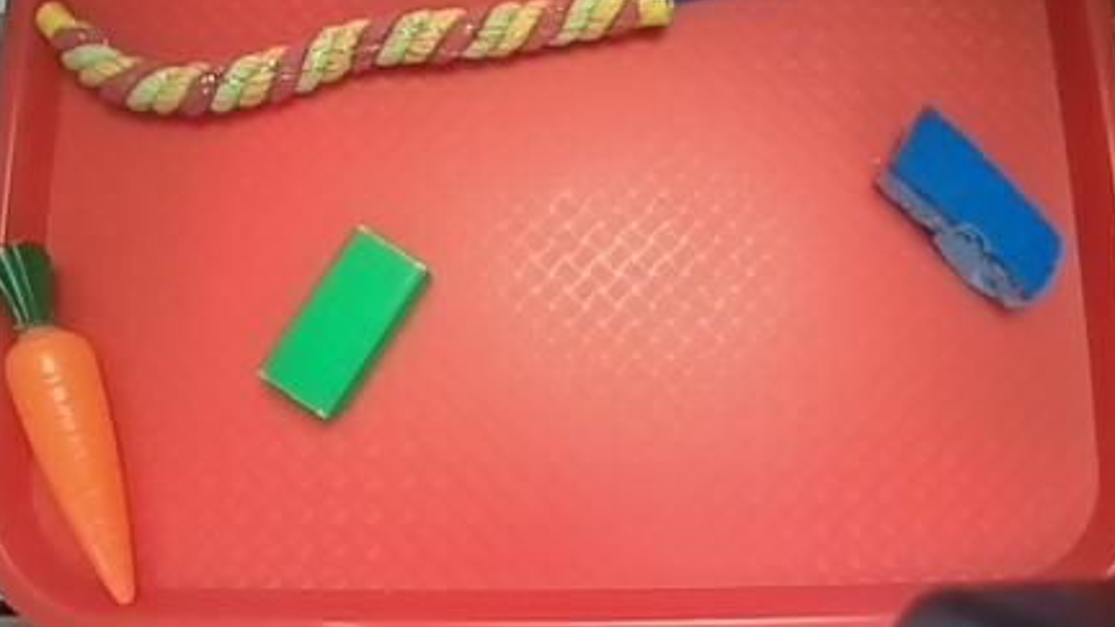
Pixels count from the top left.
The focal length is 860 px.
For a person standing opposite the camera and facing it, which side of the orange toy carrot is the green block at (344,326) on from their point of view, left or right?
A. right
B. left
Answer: B
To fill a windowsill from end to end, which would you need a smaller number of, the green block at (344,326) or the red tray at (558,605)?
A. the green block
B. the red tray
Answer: B
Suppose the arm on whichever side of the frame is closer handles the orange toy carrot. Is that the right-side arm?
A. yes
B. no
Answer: B
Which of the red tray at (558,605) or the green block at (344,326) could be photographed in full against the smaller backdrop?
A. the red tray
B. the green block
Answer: B
